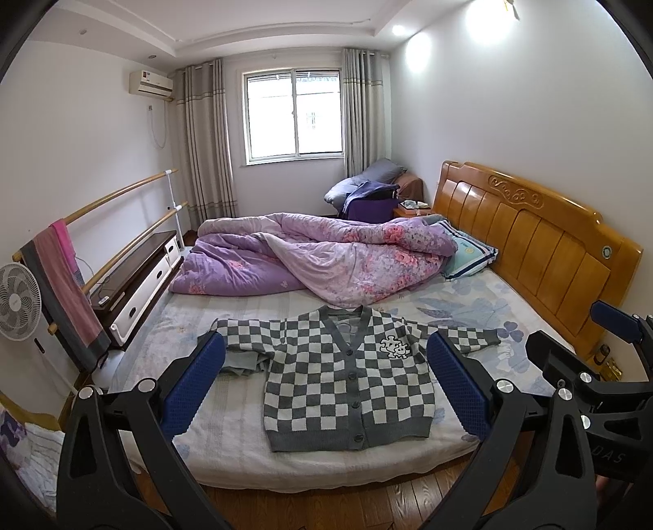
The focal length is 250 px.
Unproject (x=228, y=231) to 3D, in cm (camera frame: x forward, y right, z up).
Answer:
(170.5, -72.5, 22.7)

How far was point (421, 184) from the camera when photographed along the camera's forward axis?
266.1cm

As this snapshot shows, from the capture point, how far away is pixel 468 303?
1.127 meters

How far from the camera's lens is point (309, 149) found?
3.447 meters

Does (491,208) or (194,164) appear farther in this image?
(194,164)

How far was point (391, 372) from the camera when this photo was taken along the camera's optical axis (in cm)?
81.2

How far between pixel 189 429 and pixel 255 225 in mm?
1411

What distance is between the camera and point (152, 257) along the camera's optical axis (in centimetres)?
200.3

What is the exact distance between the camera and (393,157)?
3.402 meters

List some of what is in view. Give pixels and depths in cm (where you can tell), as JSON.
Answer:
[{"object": "pillow", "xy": [469, 253], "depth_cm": 139.1}, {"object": "wooden headboard", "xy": [539, 245], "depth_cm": 97.4}, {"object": "crumpled purple floral quilt", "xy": [318, 261], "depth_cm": 132.1}, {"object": "bed", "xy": [229, 449], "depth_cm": 55.0}, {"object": "fan", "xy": [18, 302]}]

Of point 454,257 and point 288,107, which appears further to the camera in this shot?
point 288,107

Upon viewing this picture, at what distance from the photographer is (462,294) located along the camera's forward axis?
1.197 m

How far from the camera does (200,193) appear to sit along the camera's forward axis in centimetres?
326.1

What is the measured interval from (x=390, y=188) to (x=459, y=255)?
1.432 metres

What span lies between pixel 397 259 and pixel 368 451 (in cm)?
92.8

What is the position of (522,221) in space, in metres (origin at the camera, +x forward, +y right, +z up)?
(1.107, 1.113, 0.234)

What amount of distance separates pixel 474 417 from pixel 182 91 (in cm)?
416.6
